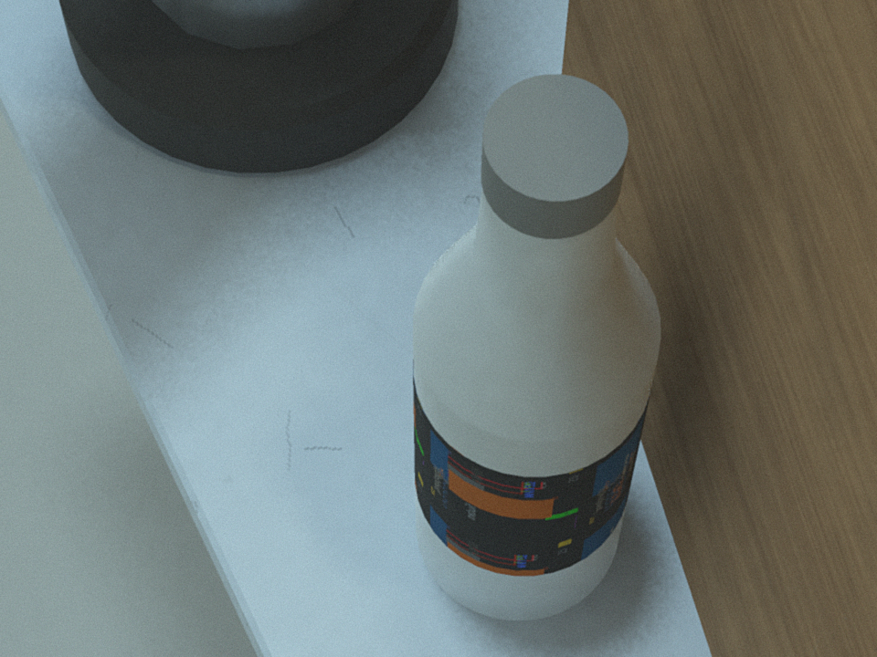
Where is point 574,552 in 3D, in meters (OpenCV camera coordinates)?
(0.037, 0.060, 0.639)

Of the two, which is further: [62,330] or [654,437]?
[62,330]

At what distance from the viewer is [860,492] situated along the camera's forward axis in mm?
485

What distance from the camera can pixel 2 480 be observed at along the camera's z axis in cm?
149.7

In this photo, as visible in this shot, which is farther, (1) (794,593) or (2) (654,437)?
(2) (654,437)

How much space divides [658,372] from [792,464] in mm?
127

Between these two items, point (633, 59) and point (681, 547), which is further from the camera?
point (681, 547)

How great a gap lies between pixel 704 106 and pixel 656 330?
0.198ft

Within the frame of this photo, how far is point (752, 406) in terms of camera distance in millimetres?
559

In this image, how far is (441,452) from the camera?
593 millimetres

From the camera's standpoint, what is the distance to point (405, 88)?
0.734 metres

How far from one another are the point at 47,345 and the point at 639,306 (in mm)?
1029

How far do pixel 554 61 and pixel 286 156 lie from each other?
0.096 meters

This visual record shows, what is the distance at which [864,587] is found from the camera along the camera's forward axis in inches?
19.63

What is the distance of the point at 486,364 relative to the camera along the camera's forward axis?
21.45 inches

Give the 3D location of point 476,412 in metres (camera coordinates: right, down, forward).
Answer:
(0.009, 0.020, 0.557)

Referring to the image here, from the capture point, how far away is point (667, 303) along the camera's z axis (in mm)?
624
